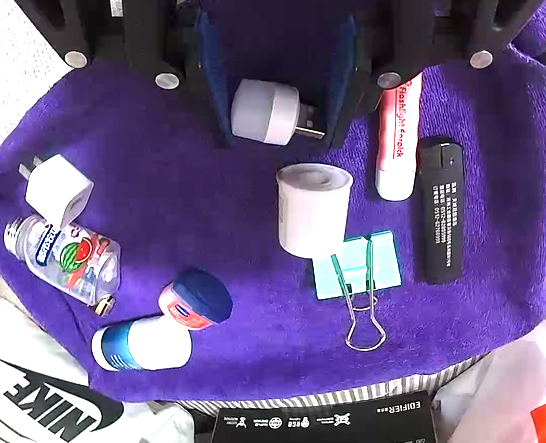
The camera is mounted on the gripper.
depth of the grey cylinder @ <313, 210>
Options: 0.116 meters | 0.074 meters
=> 0.116 meters
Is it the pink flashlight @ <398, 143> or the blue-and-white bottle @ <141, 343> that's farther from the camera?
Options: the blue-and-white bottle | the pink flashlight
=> the blue-and-white bottle
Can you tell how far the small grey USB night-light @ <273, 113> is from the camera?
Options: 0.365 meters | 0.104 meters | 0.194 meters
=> 0.104 meters
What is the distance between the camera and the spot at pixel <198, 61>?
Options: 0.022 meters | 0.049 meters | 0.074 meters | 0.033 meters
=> 0.074 meters
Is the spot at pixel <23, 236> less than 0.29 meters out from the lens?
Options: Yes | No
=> Yes
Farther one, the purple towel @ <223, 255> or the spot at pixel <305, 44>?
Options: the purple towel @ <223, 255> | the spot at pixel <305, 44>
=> the purple towel @ <223, 255>
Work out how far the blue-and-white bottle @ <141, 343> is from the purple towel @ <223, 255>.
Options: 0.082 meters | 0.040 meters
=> 0.082 meters
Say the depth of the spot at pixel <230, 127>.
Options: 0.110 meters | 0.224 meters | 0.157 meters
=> 0.110 meters
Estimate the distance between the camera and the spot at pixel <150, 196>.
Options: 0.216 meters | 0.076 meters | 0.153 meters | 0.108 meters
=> 0.153 meters
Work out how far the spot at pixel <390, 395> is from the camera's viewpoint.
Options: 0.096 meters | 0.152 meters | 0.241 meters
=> 0.241 meters
